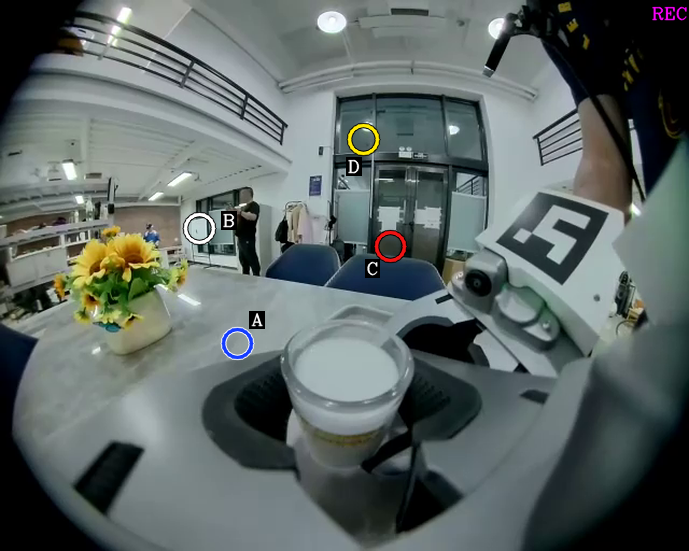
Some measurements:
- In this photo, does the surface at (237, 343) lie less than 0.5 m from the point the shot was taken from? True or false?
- True
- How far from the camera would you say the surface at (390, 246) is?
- Close to 3.54 m.
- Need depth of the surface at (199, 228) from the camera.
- The camera is 4.21 m from the surface at (199, 228).
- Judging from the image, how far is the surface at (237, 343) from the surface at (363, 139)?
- I get 4.40 m.
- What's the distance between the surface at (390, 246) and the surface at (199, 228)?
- Around 5.89 m, point to point.
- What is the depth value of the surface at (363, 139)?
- Its depth is about 3.15 m.
